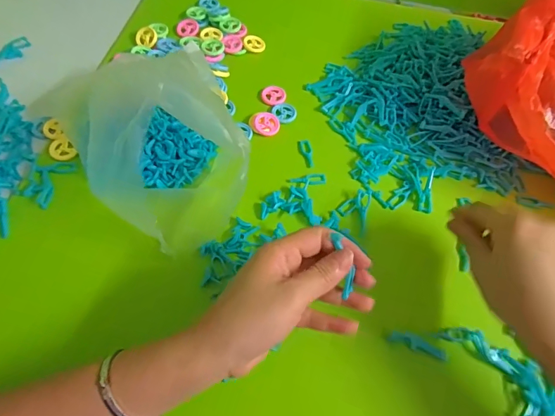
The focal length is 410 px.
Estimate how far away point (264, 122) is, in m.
0.458
